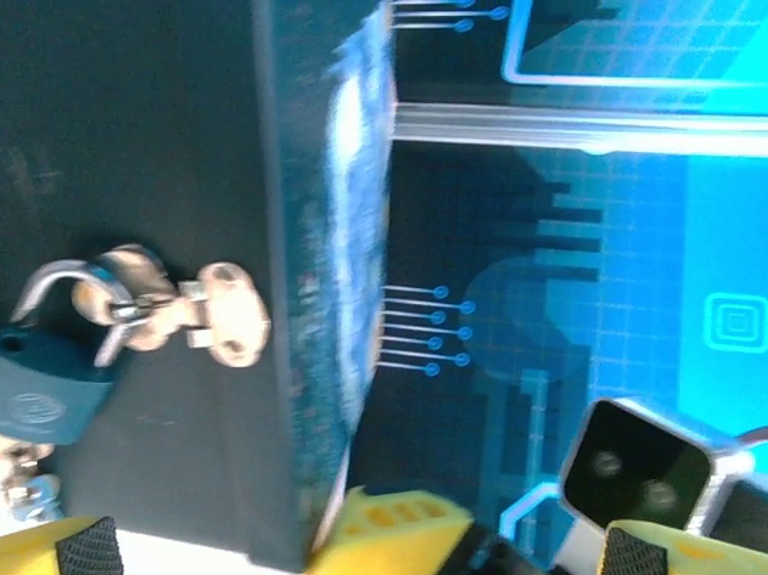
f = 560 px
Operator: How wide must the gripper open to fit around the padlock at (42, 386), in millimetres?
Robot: Approx. 25 millimetres.
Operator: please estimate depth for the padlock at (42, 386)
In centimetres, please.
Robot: Approx. 12 centimetres.
